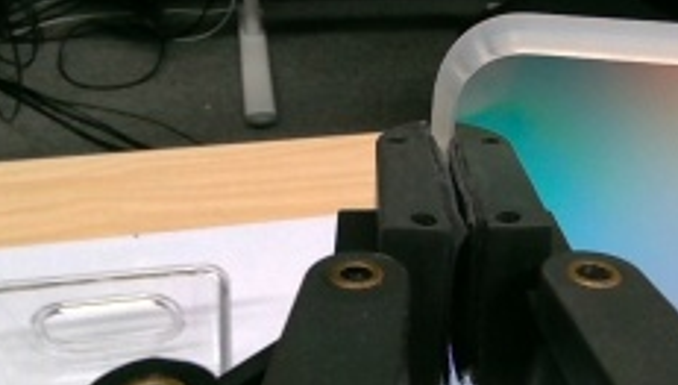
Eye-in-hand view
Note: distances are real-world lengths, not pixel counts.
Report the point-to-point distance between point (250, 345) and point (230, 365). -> 1.4 cm
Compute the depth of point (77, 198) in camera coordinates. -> 40.7 cm
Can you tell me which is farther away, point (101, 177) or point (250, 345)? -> Point (101, 177)
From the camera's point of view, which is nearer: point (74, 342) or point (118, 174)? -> Point (74, 342)
